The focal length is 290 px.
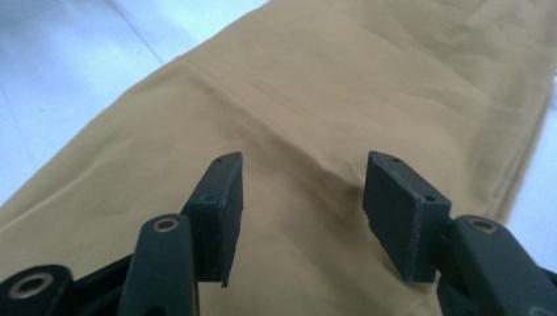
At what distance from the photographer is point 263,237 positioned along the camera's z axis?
13.0 cm

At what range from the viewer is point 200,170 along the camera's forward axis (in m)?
0.14

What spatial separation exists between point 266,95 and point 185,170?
63 mm

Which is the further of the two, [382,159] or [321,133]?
[321,133]

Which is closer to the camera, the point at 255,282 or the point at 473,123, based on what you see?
the point at 255,282

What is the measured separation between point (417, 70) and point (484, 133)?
2.12 inches

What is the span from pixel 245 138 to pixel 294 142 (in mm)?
27

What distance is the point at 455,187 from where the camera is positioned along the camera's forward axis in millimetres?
137

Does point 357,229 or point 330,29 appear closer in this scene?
point 357,229

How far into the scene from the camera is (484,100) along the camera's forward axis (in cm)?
16.3

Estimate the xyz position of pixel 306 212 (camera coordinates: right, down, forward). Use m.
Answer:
(0.013, 0.026, 0.134)

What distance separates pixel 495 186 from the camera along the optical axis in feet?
0.45

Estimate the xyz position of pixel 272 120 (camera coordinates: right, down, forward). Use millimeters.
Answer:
(-3, -20, 155)

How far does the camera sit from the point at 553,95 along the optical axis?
163 millimetres

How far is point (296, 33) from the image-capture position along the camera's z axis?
19.8 centimetres

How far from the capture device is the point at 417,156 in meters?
0.14

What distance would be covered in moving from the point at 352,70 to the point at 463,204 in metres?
0.10

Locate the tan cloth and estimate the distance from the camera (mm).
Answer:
(315,99), 167 mm
